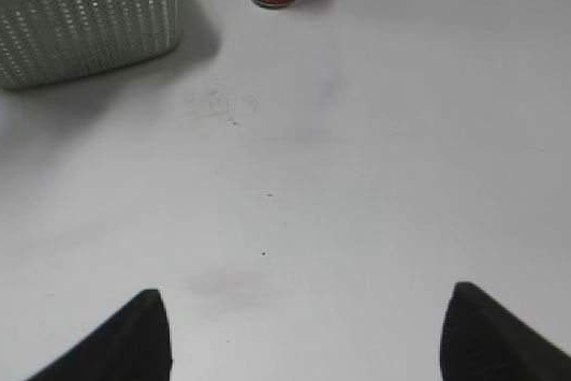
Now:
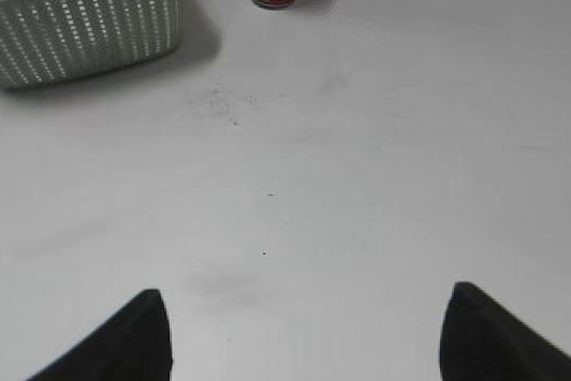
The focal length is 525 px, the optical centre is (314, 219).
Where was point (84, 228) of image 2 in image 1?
[82, 228]
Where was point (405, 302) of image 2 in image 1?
[404, 302]
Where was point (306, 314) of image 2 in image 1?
[305, 315]
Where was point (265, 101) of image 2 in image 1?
[264, 101]
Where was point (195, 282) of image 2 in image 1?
[194, 283]
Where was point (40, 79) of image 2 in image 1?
[38, 79]
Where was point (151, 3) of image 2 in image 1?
[151, 3]
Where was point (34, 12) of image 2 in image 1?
[33, 11]
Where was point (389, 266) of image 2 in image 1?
[388, 267]
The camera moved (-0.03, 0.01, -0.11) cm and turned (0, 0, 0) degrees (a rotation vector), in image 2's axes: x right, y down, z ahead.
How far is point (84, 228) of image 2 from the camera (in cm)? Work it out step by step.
In image 1: (82, 228)
Lens distortion: small
Without the rotation = (82, 228) rotated by (0, 0, 0) degrees = (82, 228)
Disparity in x = 82 - 84 = -2 px, too small to triangulate
Depth by eye: about 37.6 cm
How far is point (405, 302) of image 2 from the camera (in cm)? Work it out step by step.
In image 1: (404, 302)
Lens distortion: small
Without the rotation = (404, 302) rotated by (0, 0, 0) degrees = (404, 302)
Disparity in x = 404 - 405 = -1 px, too small to triangulate
Depth by eye: about 35.0 cm
